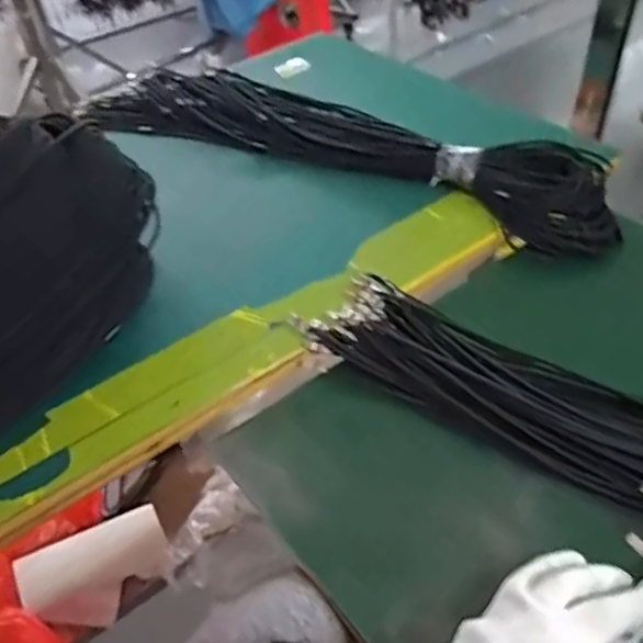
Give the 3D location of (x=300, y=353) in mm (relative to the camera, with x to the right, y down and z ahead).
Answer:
(-19, 29, 555)

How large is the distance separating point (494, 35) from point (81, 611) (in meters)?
2.439

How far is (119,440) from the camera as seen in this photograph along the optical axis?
0.501 metres

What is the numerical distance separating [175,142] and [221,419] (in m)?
0.472

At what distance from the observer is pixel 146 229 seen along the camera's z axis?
1.809 feet

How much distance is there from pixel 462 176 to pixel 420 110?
1.200ft

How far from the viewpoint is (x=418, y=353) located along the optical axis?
0.527 m

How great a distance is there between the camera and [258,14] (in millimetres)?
2466

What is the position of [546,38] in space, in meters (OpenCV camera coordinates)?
(0.876, -1.098, 2.407)

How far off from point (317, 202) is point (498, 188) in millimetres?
215

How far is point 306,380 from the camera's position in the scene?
0.543 metres

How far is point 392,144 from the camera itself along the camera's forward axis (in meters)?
0.737

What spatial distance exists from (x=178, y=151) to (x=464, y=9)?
191.1 cm

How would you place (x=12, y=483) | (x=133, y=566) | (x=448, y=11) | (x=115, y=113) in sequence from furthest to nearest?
(x=448, y=11), (x=115, y=113), (x=133, y=566), (x=12, y=483)

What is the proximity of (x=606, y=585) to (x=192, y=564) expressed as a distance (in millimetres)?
555

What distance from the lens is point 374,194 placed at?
2.365 feet

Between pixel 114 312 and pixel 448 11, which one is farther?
pixel 448 11

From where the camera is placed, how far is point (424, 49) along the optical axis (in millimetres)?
2483

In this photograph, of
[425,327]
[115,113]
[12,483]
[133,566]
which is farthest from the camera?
[115,113]

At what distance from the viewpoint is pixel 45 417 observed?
522mm

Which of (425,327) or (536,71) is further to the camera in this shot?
(536,71)

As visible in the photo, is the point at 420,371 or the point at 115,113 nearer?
the point at 420,371

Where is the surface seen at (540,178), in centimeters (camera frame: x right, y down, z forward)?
(23.2, -15.1, 65.6)
